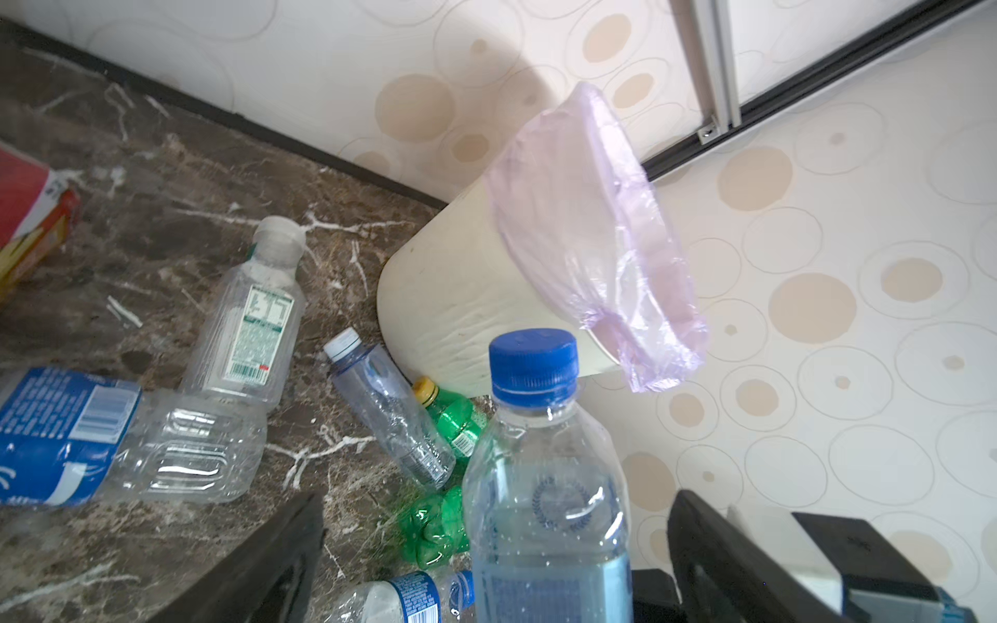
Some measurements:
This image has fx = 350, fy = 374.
<question>If someone said the white cap near (275,224) is to the right of the blue cap near (531,355) in this photo, would they be wrong?</question>
<answer>yes</answer>
<question>Would it be correct to say the green-and-white label near (268,306) sits farther from the lens than the blue cap near (531,355)?</question>
<answer>yes</answer>
<question>To move the white cap near (275,224) farther from the frame's centre, would a left or right pan of the camera help?</question>
<answer>right</answer>
<question>In a depth visualization where nearer surfaces are drawn brighter, which would appear brighter, the blue cap near (531,355) or the green-and-white label near (268,306)?</question>
<answer>the blue cap</answer>
<question>Sliding the green-and-white label near (268,306) straight sideways out of the frame, which way is the longer trip, right or left?</question>
<answer>right</answer>
<question>Would turning the camera left reduce the error in centring the green-and-white label near (268,306)?</question>
<answer>yes</answer>
